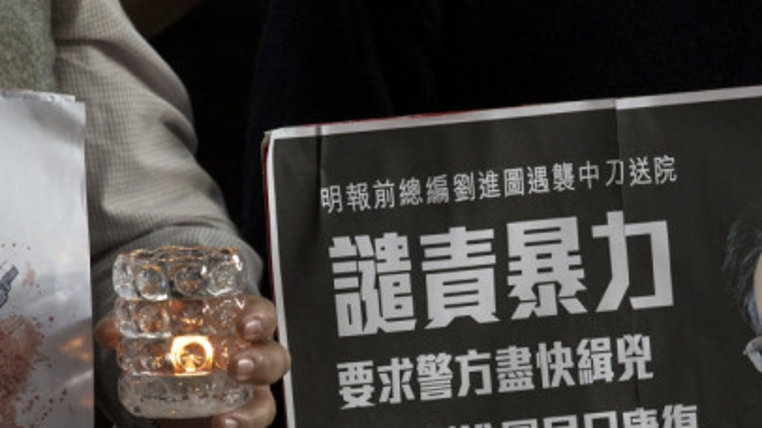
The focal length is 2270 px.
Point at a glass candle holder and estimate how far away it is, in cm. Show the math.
Location: (179, 329)
Endpoints: (177, 415), (181, 246)
Apparent span = sqrt((181 - 177)^2 + (415 - 246)^2) = 169 px
True span ≈ 9.1 cm
Distance = focal length * true span / apparent span = 2270 * 9.1 / 169 = 122.2 cm
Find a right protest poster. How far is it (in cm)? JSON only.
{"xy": [633, 368], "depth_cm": 131.8}
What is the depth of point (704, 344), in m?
1.32
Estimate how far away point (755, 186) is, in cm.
132.2
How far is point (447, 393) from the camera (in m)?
1.31
